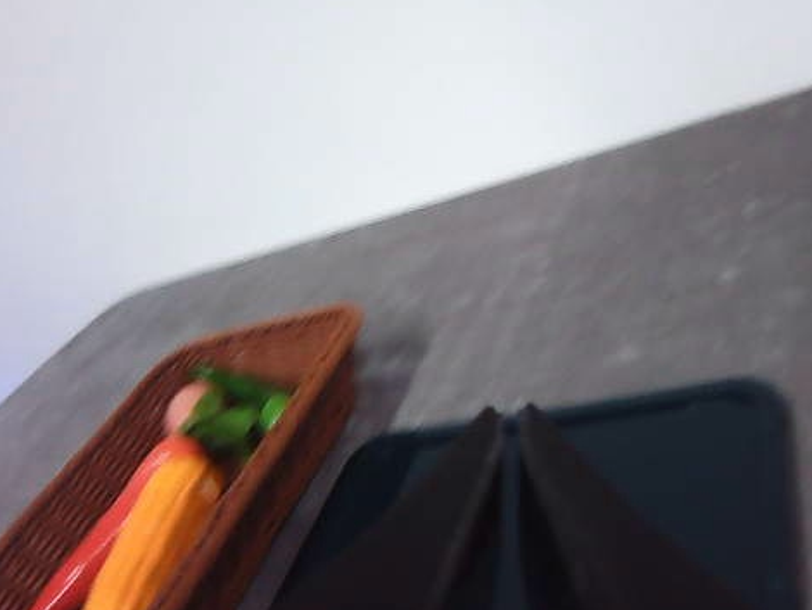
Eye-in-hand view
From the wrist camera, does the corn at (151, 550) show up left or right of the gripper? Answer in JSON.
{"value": "left"}
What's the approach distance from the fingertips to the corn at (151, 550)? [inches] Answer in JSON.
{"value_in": 9.2}
